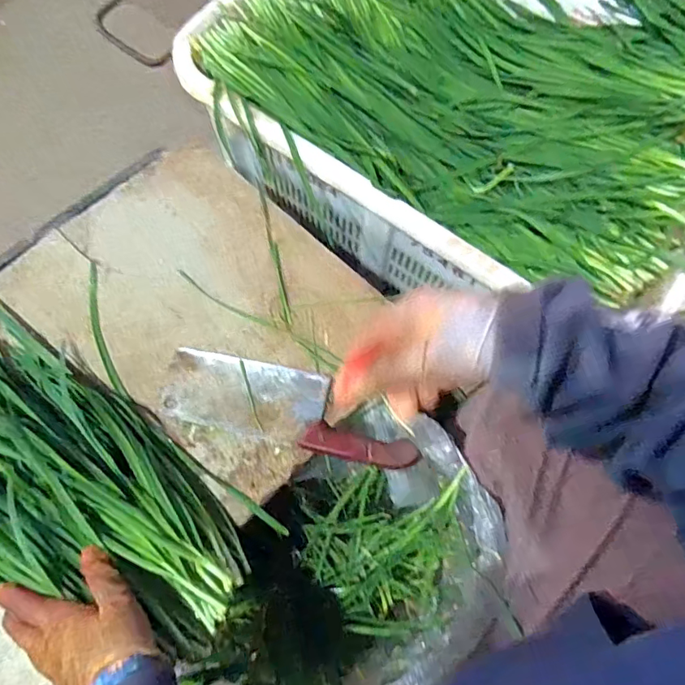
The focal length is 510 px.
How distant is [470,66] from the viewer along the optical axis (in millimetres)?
717

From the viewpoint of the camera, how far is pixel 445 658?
1.621ft

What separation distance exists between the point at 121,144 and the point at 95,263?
86.1cm

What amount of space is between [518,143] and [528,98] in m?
0.07

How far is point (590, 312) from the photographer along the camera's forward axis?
29.2 cm

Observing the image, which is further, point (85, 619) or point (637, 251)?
point (637, 251)

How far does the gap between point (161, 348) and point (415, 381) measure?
13.74 inches

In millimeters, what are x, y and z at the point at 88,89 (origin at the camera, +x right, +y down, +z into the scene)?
(-635, -633, 1271)

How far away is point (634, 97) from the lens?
631mm

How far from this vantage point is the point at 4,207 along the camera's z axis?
114.7 cm

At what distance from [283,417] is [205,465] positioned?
0.10 meters

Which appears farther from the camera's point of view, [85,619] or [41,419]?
[41,419]

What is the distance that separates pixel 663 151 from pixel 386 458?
50.3cm

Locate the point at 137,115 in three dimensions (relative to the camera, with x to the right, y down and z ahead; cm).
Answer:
(-53.5, -59.3, 132.6)

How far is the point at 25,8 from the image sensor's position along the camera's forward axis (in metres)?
1.20

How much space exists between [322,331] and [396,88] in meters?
0.36

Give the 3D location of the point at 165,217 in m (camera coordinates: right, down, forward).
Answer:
(-0.219, -0.155, 0.631)

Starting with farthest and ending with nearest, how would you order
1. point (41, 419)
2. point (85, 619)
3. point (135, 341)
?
point (135, 341)
point (41, 419)
point (85, 619)

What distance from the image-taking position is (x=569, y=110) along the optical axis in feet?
2.20

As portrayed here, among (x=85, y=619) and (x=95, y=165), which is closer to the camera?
(x=85, y=619)

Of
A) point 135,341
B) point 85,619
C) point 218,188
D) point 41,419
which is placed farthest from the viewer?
point 218,188

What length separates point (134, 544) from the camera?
1.505 ft

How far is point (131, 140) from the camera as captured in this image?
1.32 metres
